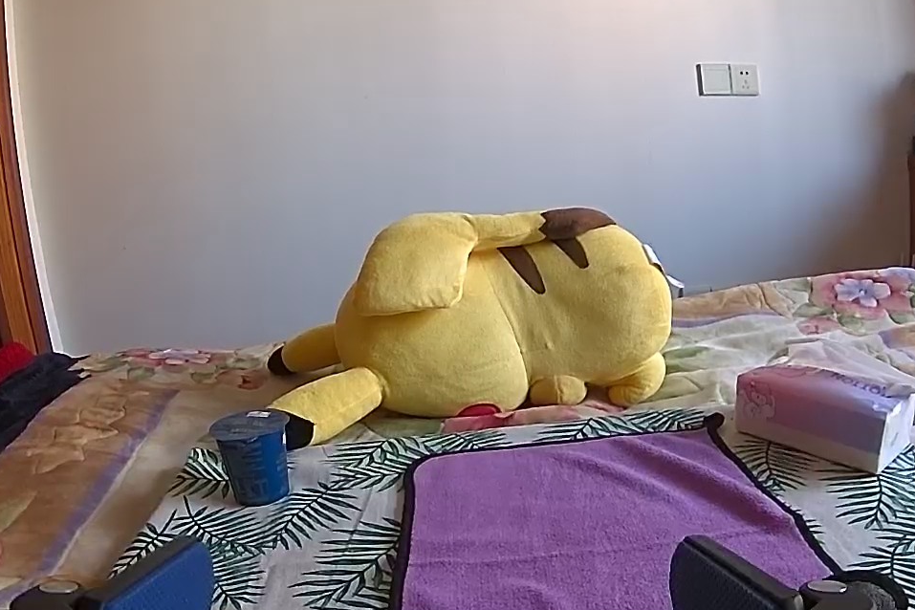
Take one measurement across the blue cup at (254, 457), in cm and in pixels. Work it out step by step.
Actual span ≈ 5.3 cm
Endpoints: (223, 457), (286, 457)
Apparent span = 286 - 223 = 63 px
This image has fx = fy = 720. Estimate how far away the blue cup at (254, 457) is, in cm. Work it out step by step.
Depth = focal length · actual span / apparent span = 720 · 5.3 / 63 = 60.6 cm
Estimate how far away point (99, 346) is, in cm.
185.7
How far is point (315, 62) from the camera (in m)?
1.624
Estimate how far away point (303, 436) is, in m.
0.684
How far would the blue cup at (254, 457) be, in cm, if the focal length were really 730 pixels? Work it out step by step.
Depth = focal length · actual span / apparent span = 730 · 5.3 / 63 = 61.4 cm
